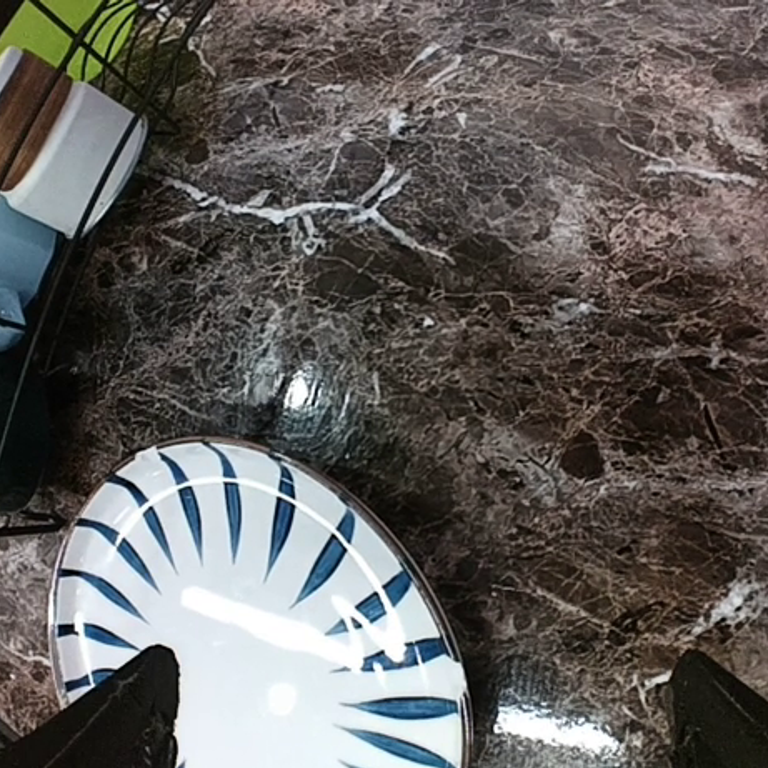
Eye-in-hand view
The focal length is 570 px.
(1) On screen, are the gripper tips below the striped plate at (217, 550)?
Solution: yes
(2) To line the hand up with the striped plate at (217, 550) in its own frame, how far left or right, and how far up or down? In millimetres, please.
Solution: 81 millimetres to the left and 55 millimetres down
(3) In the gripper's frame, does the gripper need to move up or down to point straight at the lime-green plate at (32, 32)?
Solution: up
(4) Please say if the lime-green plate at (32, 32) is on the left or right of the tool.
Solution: left
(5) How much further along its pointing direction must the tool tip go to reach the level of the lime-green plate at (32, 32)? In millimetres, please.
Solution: approx. 283 millimetres
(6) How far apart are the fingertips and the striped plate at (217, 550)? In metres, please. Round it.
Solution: approx. 0.14 metres
